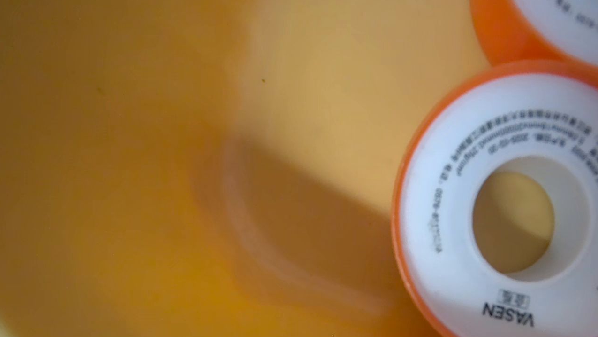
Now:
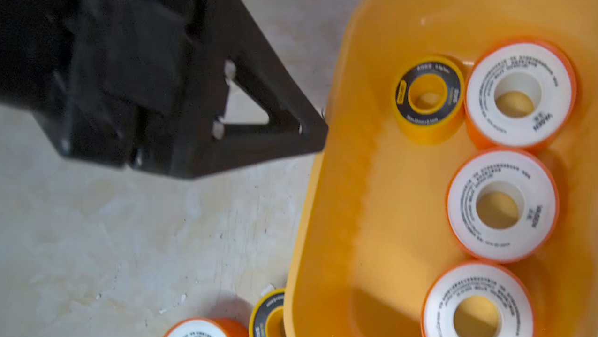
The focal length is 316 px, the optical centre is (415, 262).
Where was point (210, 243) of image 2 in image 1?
out of view
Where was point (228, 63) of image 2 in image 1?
out of view
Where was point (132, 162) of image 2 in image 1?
moved
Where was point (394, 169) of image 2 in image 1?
out of view
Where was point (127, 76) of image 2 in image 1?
out of view
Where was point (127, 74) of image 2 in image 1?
out of view
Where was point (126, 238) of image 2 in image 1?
out of view
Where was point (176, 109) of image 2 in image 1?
moved
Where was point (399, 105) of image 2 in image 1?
out of view
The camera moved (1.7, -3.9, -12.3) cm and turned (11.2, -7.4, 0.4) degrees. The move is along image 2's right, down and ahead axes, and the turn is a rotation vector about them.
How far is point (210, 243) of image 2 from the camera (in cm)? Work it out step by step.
Match in image 1: out of view, so can't triangulate
Estimated depth ≈ 27.2 cm
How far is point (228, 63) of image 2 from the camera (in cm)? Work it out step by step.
Match in image 1: out of view, so can't triangulate
Estimated depth ≈ 13.0 cm
